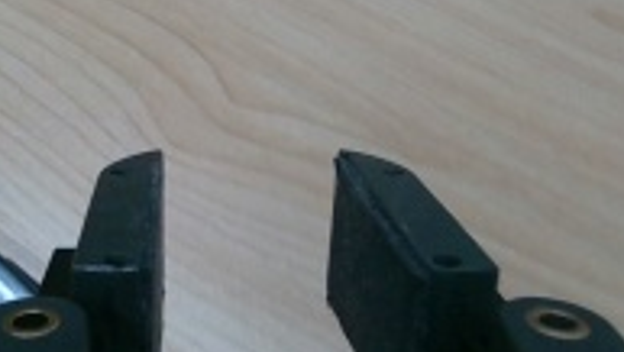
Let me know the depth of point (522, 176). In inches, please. That's 8.3 in.
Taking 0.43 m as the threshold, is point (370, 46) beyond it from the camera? no
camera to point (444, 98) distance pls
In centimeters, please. Roughly 22.5 cm from the viewpoint.
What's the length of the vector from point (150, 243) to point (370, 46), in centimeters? roughly 17.0 cm
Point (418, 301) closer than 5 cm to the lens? no
